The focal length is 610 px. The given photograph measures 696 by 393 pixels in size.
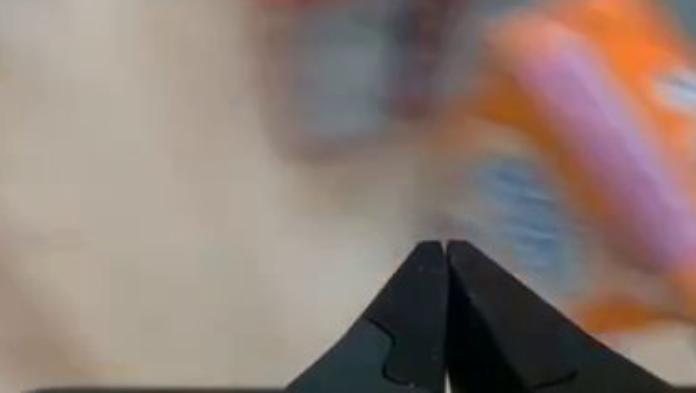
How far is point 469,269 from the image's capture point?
0.091 m

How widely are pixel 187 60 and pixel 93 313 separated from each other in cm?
17.7

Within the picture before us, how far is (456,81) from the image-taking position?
23.4 cm

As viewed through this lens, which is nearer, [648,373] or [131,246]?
[648,373]

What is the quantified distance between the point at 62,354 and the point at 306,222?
0.159 meters

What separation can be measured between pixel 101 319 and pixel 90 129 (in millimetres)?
125

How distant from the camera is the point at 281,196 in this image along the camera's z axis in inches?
15.52

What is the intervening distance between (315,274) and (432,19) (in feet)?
0.741

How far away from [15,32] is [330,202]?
25.3 centimetres

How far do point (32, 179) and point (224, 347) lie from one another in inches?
6.49

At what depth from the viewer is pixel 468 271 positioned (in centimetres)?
9.0

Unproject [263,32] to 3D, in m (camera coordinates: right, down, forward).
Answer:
(-0.060, -0.118, 0.430)

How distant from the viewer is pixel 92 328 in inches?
14.38

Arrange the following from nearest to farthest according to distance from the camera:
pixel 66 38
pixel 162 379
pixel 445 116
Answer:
pixel 445 116
pixel 162 379
pixel 66 38

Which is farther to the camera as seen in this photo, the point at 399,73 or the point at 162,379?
the point at 162,379

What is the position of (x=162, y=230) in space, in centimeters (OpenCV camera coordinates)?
(-11.5, 2.0, 38.5)

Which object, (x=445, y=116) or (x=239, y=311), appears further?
(x=239, y=311)

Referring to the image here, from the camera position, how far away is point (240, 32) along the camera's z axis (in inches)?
16.90

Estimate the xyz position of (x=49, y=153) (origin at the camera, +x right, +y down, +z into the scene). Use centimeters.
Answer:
(-19.3, -2.8, 39.9)

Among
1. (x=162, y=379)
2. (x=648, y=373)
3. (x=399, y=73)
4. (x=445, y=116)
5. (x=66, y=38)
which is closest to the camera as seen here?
(x=648, y=373)

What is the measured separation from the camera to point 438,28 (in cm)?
18.6

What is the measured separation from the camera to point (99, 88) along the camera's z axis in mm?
414

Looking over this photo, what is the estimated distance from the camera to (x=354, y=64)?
7.36 inches
